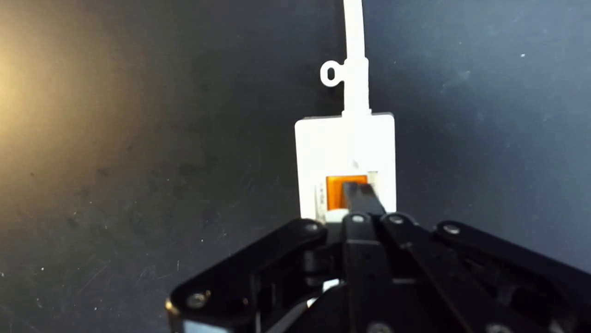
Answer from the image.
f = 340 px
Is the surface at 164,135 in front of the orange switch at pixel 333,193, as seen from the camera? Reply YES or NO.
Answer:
NO
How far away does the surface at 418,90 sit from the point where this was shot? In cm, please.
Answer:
approx. 19.4 centimetres
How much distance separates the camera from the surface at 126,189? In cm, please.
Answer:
approx. 24.9 centimetres
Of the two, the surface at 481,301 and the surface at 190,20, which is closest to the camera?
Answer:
the surface at 481,301
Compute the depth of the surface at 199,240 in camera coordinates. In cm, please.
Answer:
approx. 24.3 centimetres
